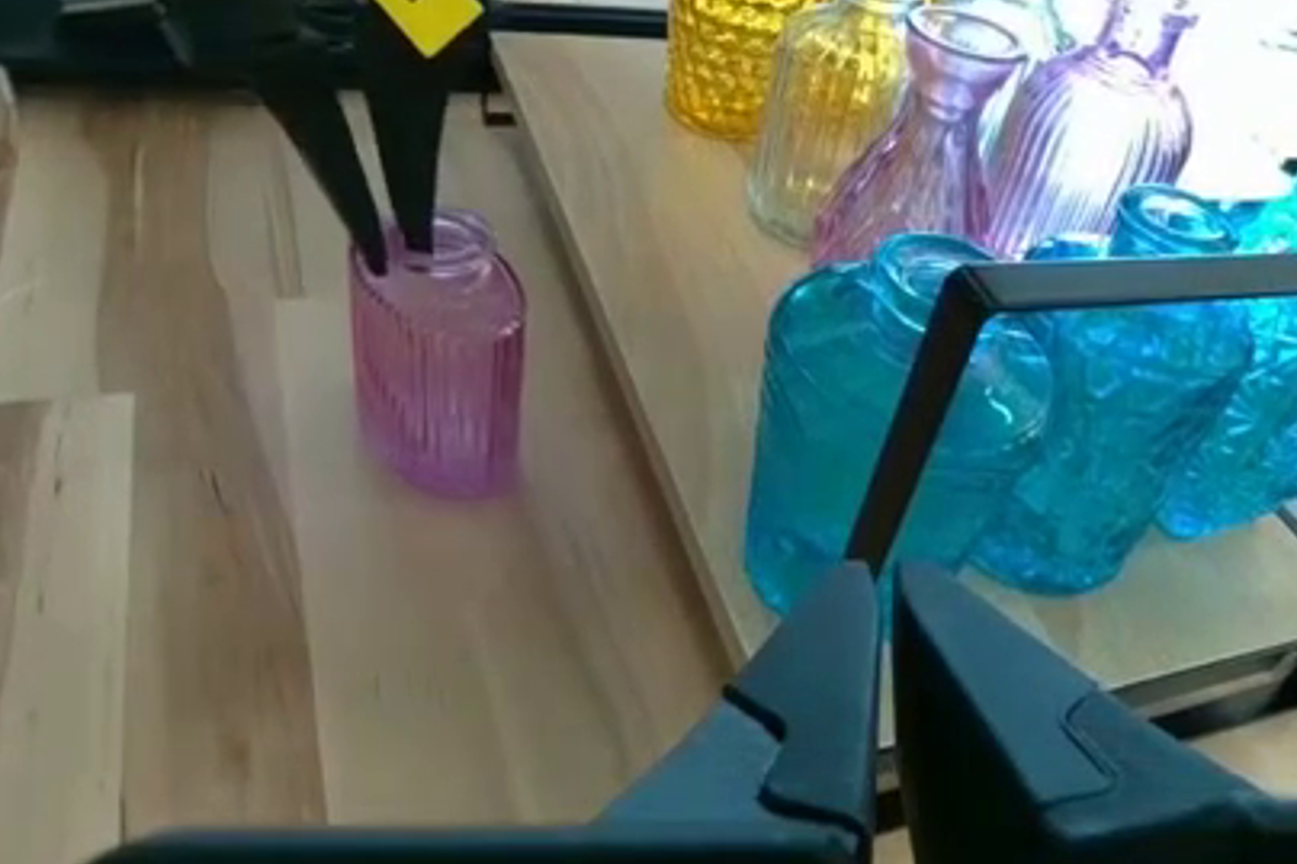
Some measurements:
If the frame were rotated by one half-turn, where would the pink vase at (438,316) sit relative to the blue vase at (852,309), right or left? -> right
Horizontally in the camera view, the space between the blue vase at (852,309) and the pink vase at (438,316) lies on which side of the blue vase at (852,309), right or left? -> left
